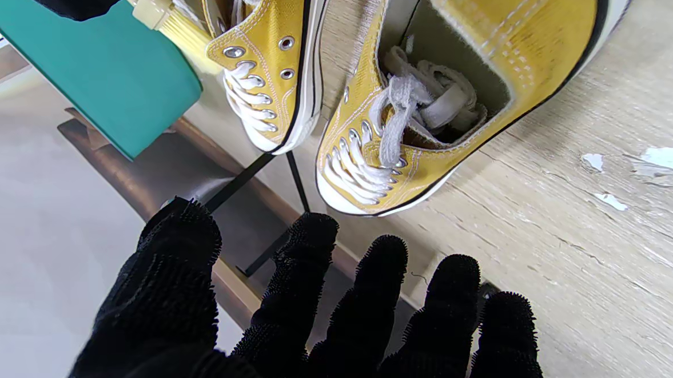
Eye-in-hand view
Between the spot at (x=634, y=108) and the spot at (x=124, y=67), how far is it, in centimeters?
46.8
How far back from the lens is the spot at (x=257, y=208), in centimeters?
59.5
Along the viewing direction, how far away is the spot at (x=158, y=95), in centimeters?
41.3
